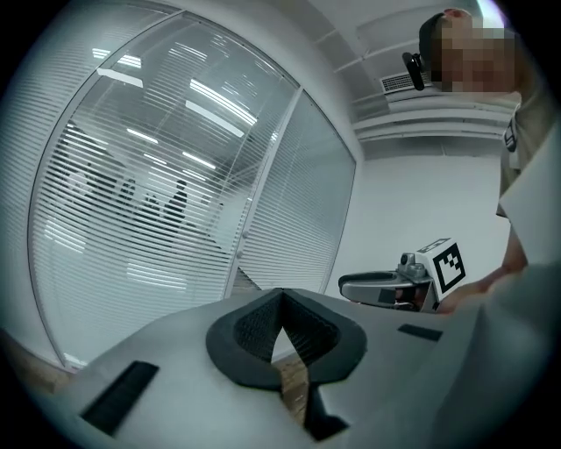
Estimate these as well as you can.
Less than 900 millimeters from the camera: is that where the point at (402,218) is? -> no
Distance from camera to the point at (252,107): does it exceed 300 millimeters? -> yes
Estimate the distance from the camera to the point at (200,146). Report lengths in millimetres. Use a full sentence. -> The point at (200,146) appears at a camera distance of 510 millimeters.
